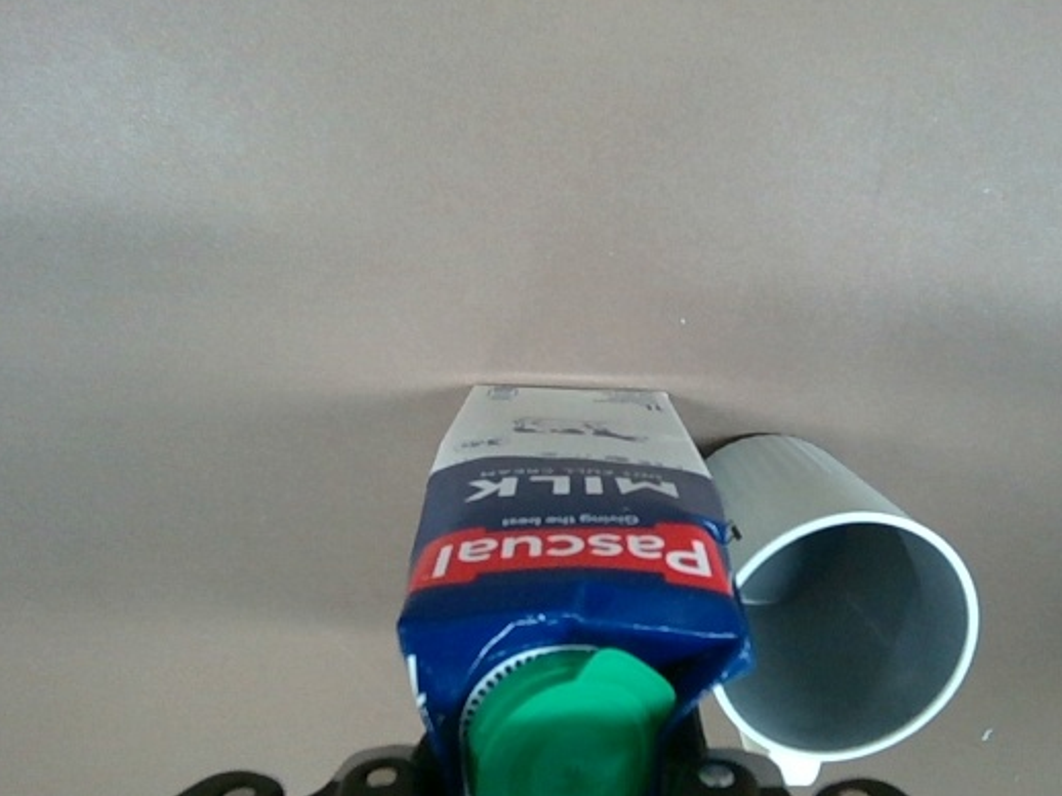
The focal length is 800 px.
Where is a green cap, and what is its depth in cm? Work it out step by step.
Position in the image: (560, 735)
Endpoints: (470, 755), (652, 755)
Apparent size = 652 − 470 = 182 px
Real size ≈ 2.8 cm
Depth = focal length × real size ÷ apparent size = 800 × 2.8 ÷ 182 = 12.3 cm
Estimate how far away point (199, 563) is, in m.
0.309
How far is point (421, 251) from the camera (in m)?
0.284
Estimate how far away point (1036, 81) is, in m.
0.286
